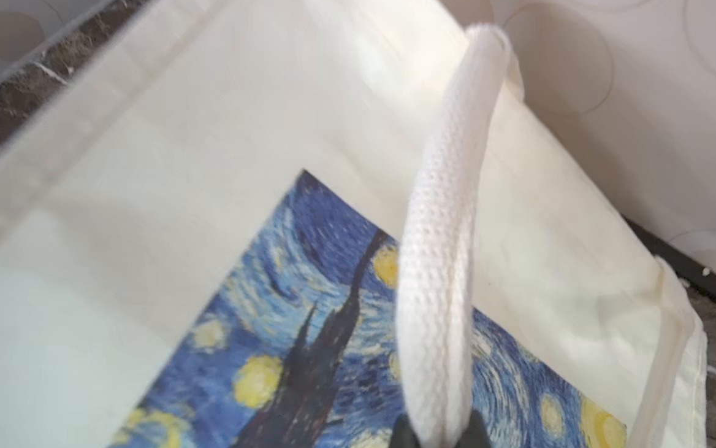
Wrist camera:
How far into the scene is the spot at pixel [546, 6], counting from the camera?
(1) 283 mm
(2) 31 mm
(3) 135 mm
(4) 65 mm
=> (1)
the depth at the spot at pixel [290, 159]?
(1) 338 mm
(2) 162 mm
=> (2)
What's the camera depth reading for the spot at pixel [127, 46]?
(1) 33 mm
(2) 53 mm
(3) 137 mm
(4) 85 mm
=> (3)
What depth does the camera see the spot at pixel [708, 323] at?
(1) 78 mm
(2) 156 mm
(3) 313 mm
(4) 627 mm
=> (3)
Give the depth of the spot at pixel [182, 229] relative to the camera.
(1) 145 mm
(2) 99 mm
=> (1)
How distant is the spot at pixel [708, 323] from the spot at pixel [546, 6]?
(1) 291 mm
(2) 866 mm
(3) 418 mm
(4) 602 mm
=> (1)
